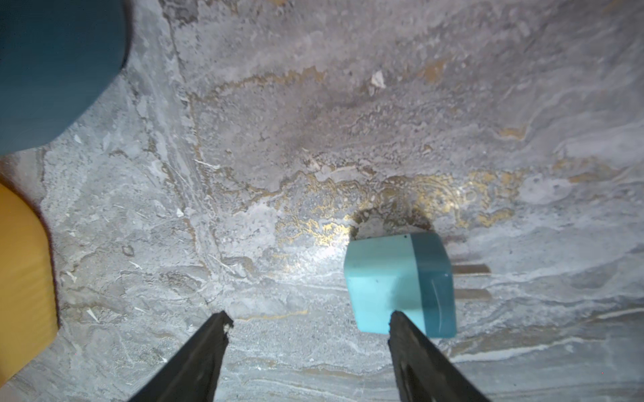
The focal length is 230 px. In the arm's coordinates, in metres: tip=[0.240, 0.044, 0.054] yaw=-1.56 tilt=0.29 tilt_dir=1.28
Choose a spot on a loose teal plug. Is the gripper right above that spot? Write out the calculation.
Loose teal plug: at (390, 282)
Spot straight below the gripper: (333, 262)
Error right in the picture ≈ 0.030 m
Error up in the picture ≈ 0.014 m, after correcting for the viewing angle (in raw pixels, the point is below the landing spot)
Picture right, in the arm's axes = (cos(yaw), sin(yaw)) = (cos(-1.56), sin(-1.56)) = (0.011, -1.000)
Picture up, in the arm's axes = (-sin(yaw), cos(yaw)) = (1.000, 0.011)
Move = error right * picture right + error up * picture up = 0.030 * (0.011, -1.000) + 0.014 * (1.000, 0.011) = (0.014, -0.030) m
Goal = tip + move = (0.240, 0.044) + (0.014, -0.030) = (0.254, 0.014) m
Distance to move = sqrt(0.014^2 + (-0.030)^2) = 0.033 m
Lined up (within 0.02 m)? 0.033 >= 0.02, so no
